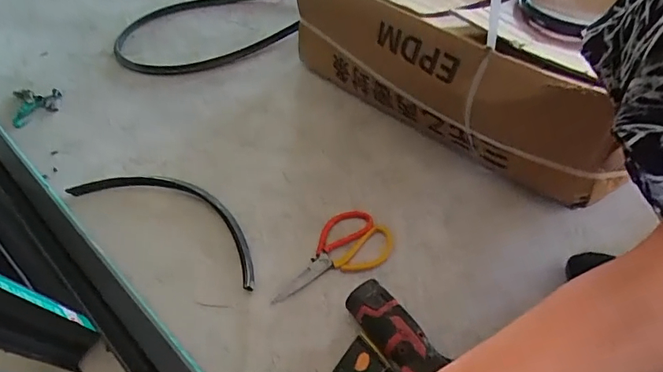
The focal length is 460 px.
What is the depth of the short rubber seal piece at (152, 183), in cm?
72.1
